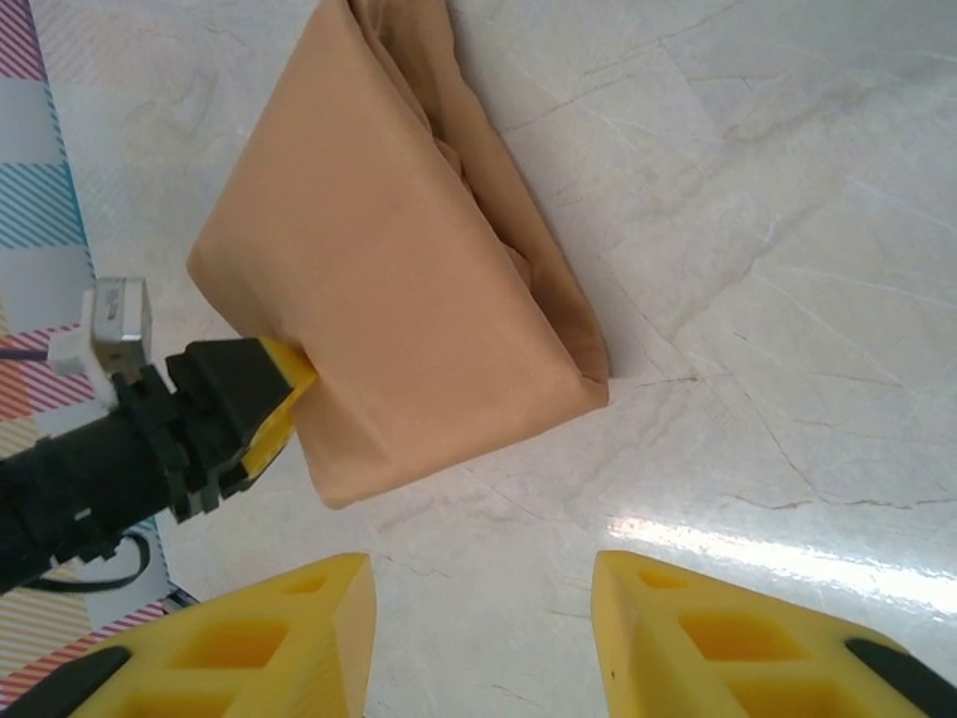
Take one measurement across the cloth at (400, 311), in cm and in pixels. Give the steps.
Physical size ≈ 18.9 cm
Endpoints: (284, 71), (471, 457)
Apparent size = √((471 - 284)² + (457 - 71)²) = 429 px
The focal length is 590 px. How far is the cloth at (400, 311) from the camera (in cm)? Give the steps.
Distance = focal length × physical size / apparent size = 590 × 18.9 / 429 = 26.0 cm
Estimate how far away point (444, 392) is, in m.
0.256
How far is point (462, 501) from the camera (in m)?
0.311
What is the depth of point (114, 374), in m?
0.278
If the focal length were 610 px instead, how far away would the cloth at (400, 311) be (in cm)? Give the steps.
Distance = focal length × physical size / apparent size = 610 × 18.9 / 429 = 26.9 cm
